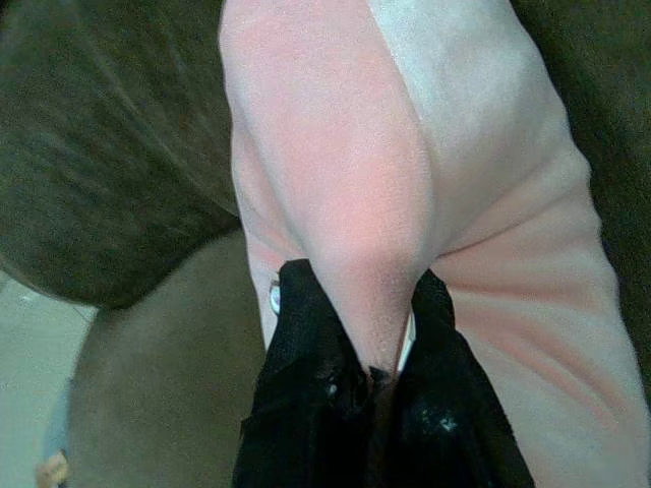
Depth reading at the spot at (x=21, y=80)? 17.3in
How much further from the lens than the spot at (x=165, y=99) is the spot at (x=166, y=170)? 2.8in
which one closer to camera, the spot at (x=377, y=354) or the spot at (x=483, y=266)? The spot at (x=377, y=354)
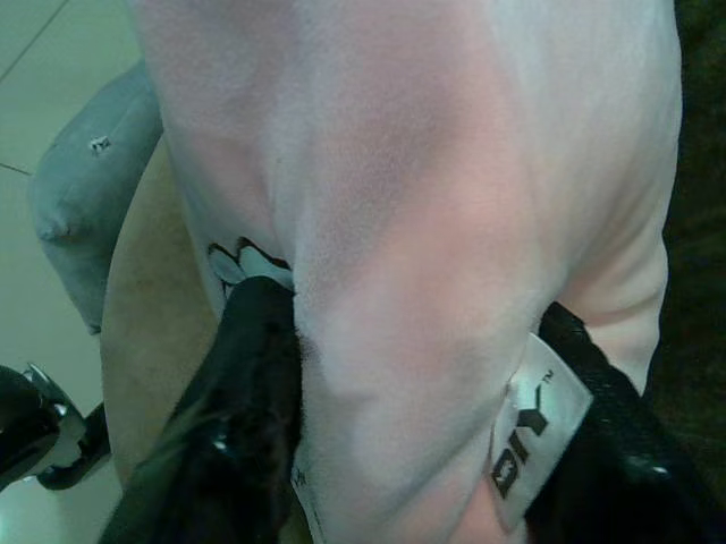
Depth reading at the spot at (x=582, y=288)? 4.2in
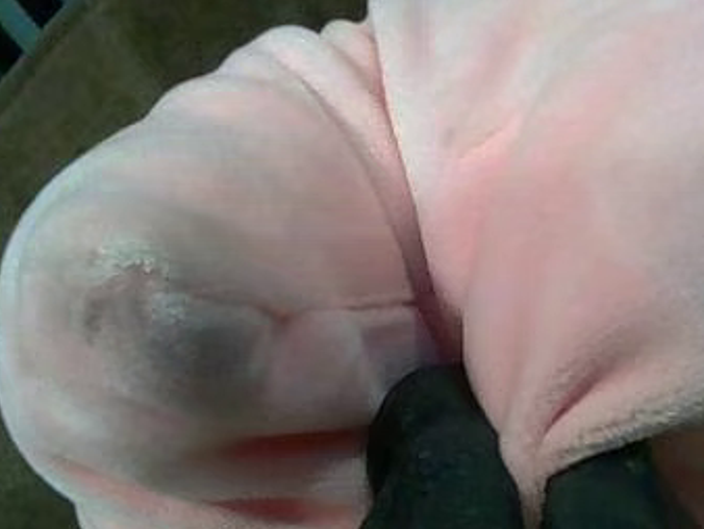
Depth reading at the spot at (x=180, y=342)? 3.1in
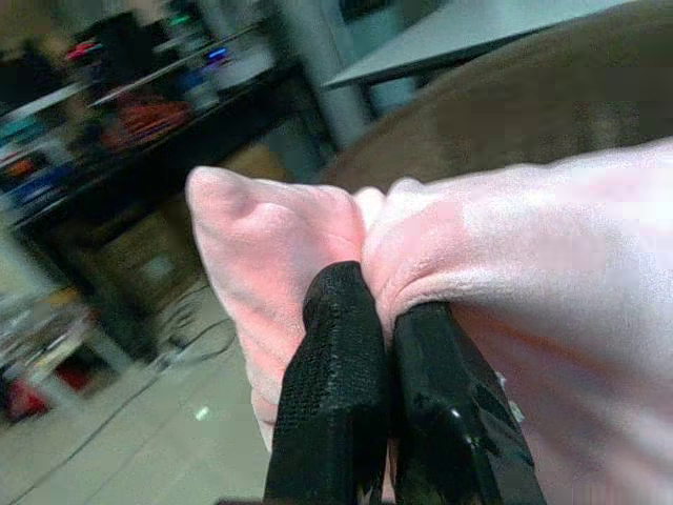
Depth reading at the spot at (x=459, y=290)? 2.8in
